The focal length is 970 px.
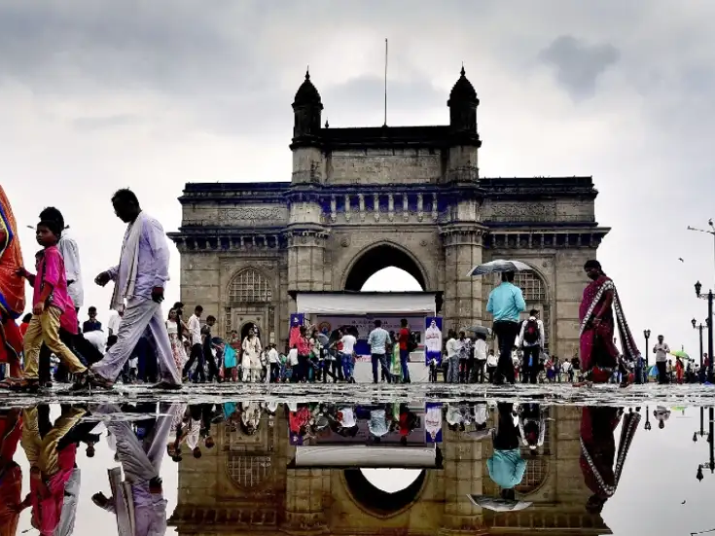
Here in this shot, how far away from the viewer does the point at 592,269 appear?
12380 millimetres

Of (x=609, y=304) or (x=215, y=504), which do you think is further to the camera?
(x=609, y=304)

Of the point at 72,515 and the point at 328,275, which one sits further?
the point at 328,275

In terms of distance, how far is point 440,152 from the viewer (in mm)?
40550

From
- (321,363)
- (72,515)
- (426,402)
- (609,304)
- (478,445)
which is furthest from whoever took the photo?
(321,363)

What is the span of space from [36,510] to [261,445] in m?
2.23

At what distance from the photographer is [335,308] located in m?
28.4

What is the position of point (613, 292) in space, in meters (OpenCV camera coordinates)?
(3.25, 0.31, 12.26)

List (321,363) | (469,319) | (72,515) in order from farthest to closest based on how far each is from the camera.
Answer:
(469,319) → (321,363) → (72,515)

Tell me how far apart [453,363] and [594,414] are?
18393 mm

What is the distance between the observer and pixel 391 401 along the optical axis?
377 inches

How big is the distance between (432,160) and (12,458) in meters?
37.3

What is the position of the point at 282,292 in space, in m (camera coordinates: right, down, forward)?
(-3.20, 1.04, 41.63)

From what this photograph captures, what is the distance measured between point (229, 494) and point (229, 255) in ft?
128

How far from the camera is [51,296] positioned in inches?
361

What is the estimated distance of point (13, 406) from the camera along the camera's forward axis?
7038mm

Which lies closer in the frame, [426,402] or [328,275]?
[426,402]

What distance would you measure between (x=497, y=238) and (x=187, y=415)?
3470 centimetres

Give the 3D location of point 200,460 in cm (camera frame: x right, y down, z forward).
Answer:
(-68, 84, 426)

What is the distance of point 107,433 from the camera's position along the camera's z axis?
5.16 m

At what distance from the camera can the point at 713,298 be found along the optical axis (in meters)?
39.2

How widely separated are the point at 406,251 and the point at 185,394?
99.8ft

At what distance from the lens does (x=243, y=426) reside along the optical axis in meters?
6.09
